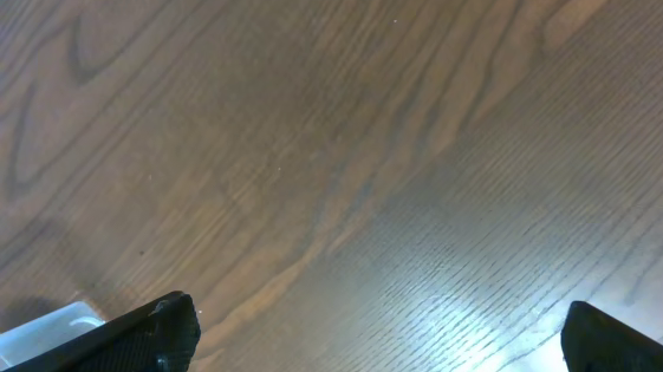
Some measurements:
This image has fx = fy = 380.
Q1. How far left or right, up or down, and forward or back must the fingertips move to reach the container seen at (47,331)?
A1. Should be 30 cm to the left, 19 cm down and 19 cm forward.

